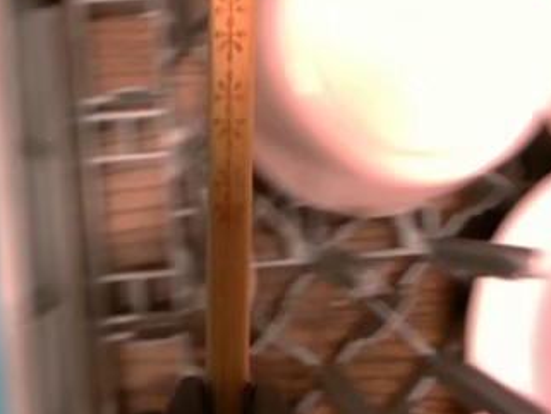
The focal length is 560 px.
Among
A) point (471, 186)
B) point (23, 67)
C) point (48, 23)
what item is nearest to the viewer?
point (23, 67)

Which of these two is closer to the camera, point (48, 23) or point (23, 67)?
point (23, 67)

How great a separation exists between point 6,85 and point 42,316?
7.2 centimetres

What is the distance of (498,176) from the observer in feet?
0.823

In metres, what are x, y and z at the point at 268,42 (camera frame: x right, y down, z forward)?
(-0.002, -0.050, 0.171)

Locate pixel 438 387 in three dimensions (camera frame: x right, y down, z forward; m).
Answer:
(0.077, 0.085, 0.271)

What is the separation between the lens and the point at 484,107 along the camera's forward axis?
0.584 feet

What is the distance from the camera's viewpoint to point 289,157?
0.192 meters

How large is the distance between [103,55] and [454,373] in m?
0.204

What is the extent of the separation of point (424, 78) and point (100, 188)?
146 millimetres

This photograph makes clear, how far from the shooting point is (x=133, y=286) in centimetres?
24.7

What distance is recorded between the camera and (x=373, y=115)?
17.4 cm

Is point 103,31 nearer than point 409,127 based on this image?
No

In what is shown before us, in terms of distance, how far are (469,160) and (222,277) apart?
121mm

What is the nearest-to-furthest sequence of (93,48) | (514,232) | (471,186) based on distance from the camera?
(514,232) < (93,48) < (471,186)

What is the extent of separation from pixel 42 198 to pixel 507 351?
0.199 m

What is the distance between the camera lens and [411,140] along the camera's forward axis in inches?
6.95

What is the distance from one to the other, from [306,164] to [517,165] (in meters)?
0.119

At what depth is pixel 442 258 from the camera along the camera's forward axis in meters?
0.239

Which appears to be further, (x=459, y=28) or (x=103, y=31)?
(x=103, y=31)

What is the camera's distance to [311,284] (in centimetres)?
26.5

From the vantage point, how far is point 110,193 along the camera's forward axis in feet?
0.829

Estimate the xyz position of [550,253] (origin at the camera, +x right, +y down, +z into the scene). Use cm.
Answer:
(10.8, 1.8, 23.0)
